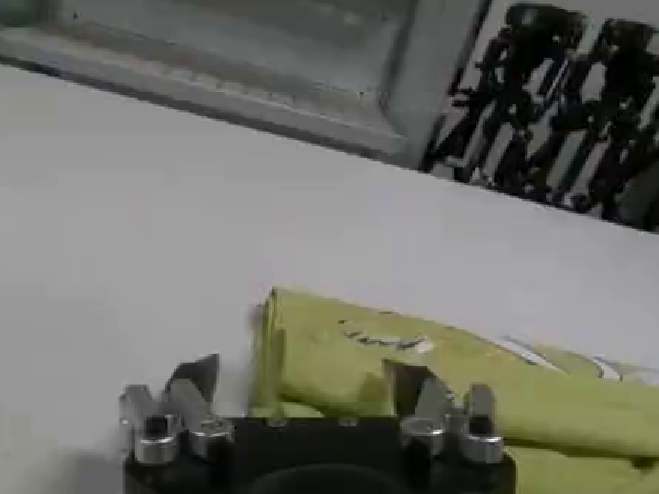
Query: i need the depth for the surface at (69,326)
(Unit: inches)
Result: 8.8 in.
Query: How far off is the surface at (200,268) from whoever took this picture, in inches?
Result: 12.0 in.
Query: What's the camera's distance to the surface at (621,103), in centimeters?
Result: 127.6 cm.
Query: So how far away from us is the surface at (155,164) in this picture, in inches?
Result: 16.6 in.
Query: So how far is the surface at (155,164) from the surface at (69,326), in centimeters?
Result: 23.0 cm.
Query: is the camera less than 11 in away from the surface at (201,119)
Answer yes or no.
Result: No.
